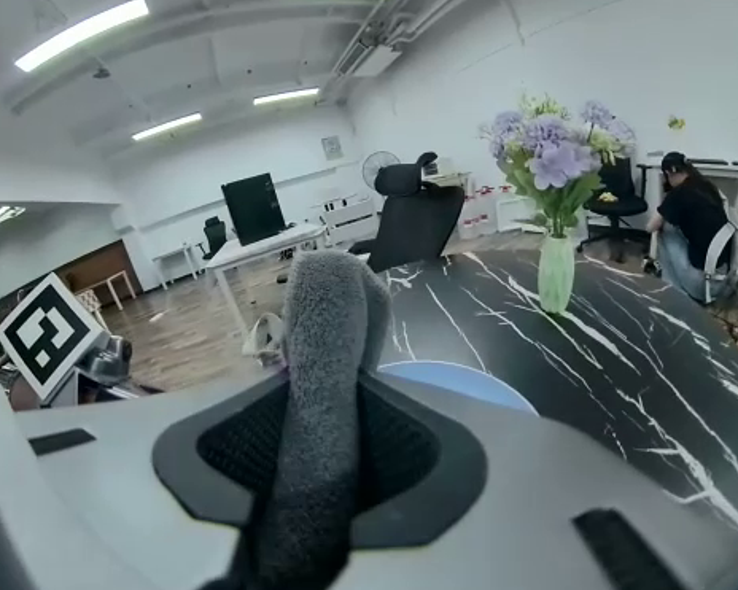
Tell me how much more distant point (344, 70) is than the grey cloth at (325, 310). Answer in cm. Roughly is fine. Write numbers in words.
two hundred ninety-five centimetres
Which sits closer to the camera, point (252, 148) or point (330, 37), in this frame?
point (330, 37)
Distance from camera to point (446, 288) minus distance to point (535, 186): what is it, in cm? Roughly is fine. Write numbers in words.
twenty-nine centimetres
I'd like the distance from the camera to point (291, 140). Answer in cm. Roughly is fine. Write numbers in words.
four hundred thirty-three centimetres
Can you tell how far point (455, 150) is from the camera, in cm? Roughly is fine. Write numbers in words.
three hundred one centimetres
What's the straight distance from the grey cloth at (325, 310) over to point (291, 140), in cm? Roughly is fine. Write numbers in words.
five hundred sixty-two centimetres
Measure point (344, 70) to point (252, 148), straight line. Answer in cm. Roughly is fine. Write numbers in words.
two hundred forty-seven centimetres
